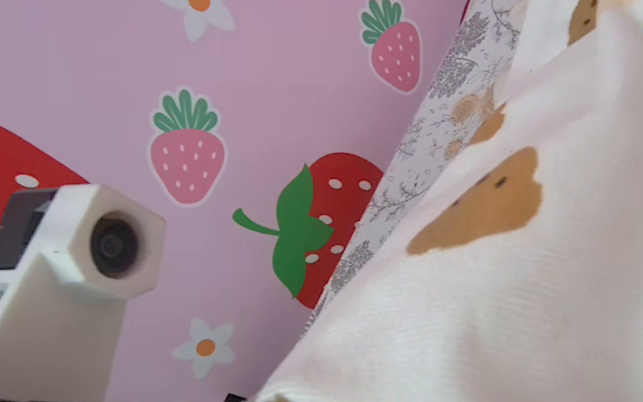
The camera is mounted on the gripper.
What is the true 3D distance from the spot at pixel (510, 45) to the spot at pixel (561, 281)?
Approx. 40.9 cm
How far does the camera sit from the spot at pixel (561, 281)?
Approx. 10.6 cm
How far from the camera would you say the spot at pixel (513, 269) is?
Approx. 10.9 cm
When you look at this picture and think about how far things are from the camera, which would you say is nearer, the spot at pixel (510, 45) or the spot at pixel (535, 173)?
The spot at pixel (535, 173)
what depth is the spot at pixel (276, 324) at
Approx. 60.4 cm
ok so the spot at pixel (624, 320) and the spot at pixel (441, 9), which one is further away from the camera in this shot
The spot at pixel (441, 9)
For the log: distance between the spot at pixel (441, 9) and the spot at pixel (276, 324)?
Approx. 37.2 cm
